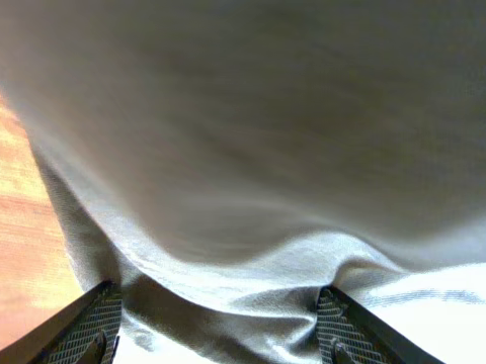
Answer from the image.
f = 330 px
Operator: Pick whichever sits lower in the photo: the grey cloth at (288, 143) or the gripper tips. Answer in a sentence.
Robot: In the photo, the gripper tips appear lower than the grey cloth at (288, 143).
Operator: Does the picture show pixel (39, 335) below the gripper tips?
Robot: Yes.
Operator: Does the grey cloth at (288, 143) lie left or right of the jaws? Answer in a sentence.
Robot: To grasp the grey cloth at (288, 143), the jaws have to slide right.
